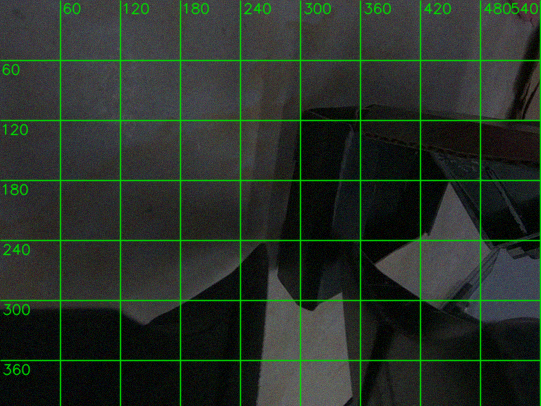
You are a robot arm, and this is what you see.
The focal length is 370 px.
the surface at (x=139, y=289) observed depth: 12.6cm
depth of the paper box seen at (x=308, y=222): 15.4cm
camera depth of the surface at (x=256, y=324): 9.5cm
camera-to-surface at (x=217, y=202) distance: 13.6cm
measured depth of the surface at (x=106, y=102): 9.7cm
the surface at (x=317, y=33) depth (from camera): 14.0cm
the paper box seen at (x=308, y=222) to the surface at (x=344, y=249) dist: 2.3cm
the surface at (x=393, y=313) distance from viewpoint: 7.9cm
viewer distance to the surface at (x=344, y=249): 13.8cm
